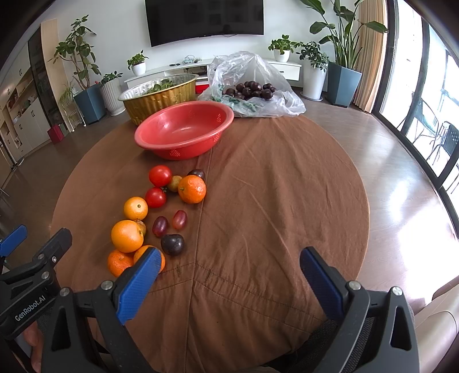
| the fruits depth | 21 centimetres |
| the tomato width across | 3 centimetres |
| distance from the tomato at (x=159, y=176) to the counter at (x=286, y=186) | 19 centimetres |
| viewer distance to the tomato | 23 centimetres |
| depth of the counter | 26 centimetres |
